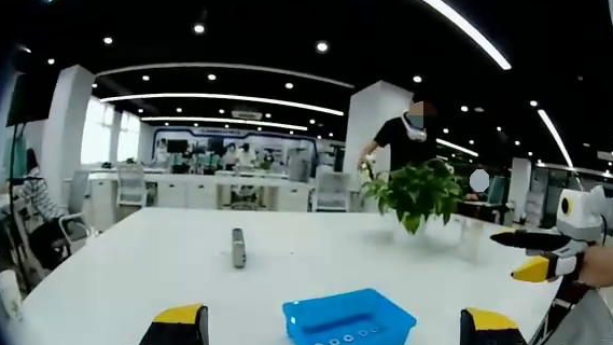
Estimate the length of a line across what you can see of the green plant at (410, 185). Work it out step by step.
Physical size ≈ 20.4 cm
Edges: (405, 167), (421, 221)
Size in the image = √((421 - 405)² + (221 - 167)²) = 56 px
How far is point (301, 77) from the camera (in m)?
3.570
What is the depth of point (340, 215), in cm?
127.5
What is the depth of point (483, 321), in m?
0.077
